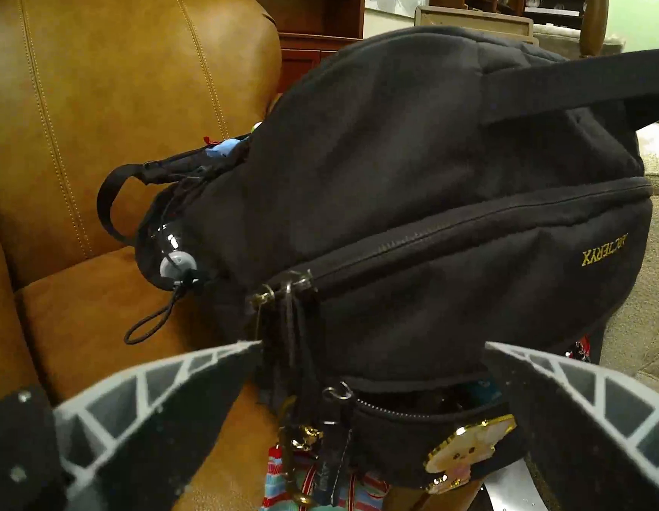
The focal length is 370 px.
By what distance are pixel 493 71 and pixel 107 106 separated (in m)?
0.610

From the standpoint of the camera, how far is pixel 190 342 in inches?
14.71

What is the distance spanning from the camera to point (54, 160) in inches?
20.07

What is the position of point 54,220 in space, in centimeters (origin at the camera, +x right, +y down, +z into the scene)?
(-39.9, -4.9, 51.4)

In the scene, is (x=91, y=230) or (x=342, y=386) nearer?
(x=342, y=386)

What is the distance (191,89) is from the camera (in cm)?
64.7

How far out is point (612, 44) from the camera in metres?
1.423

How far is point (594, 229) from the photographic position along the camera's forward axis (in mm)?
150

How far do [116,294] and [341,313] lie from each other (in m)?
0.403

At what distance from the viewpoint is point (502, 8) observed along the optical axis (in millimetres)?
3373

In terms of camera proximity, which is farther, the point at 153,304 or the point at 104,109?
the point at 104,109

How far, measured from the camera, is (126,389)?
2.92 inches

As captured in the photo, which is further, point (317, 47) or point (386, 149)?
point (317, 47)

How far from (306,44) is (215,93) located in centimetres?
116.5

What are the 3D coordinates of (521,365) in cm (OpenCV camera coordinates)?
(4.9, 2.8, 8.8)

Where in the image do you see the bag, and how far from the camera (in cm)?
[415,136], 14.3 cm

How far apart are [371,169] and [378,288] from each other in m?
0.049

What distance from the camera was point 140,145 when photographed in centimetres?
59.5
